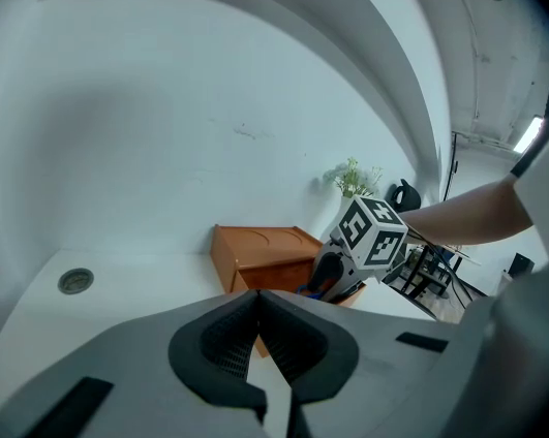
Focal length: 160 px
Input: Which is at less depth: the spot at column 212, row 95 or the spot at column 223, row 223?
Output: spot at column 212, row 95
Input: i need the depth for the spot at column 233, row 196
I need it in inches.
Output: 13.7
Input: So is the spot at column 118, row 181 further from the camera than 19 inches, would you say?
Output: no
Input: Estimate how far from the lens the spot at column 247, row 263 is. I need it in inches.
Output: 10.5
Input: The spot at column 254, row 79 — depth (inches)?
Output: 10.6
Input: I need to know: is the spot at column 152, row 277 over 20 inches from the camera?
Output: no
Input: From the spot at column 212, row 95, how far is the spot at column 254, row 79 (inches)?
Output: 4.1
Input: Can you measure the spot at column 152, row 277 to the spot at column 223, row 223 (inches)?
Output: 7.7
